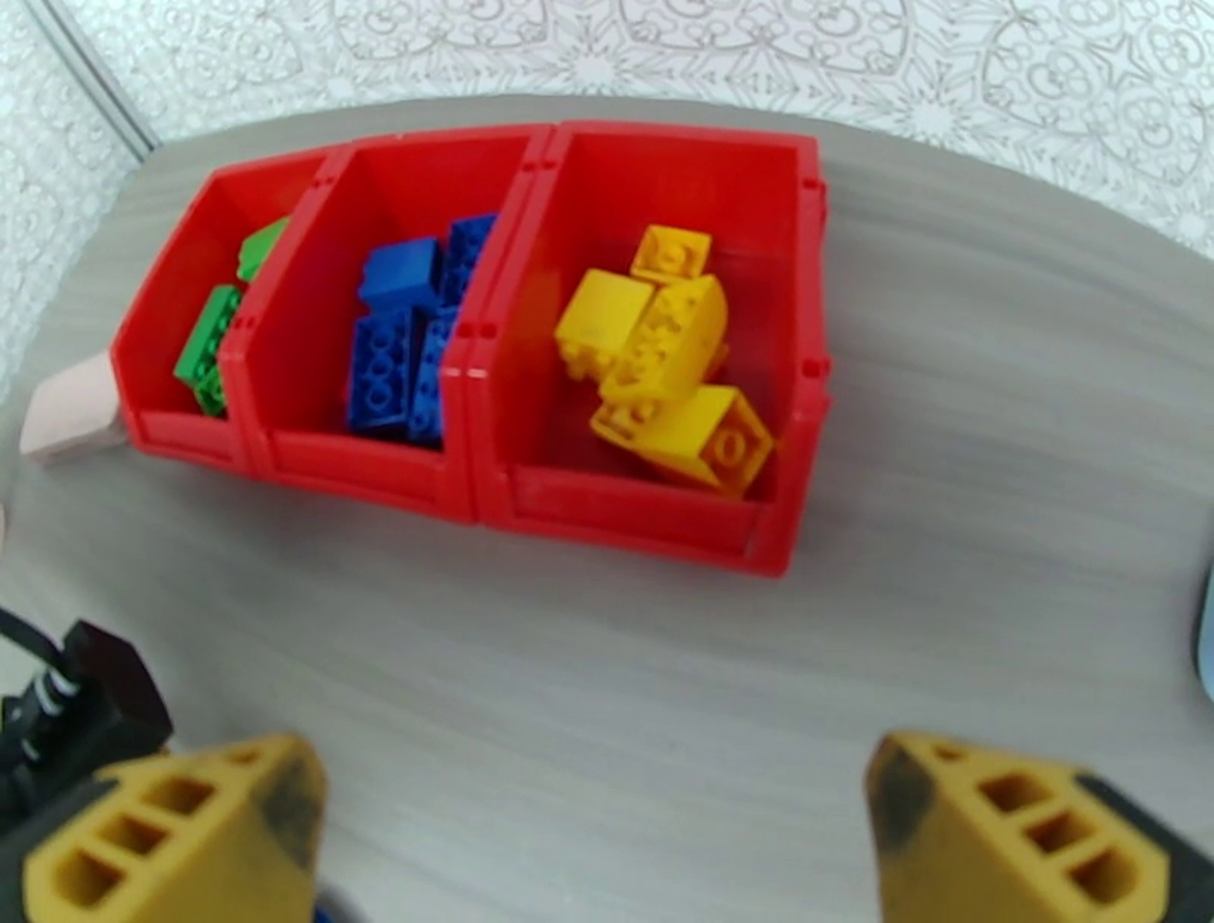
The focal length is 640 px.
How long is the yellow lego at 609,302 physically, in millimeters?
50 millimeters

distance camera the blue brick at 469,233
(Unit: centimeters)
32.0 centimeters

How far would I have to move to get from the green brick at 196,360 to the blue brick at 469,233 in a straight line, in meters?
0.178 meters

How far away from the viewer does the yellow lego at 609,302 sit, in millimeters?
271 millimeters

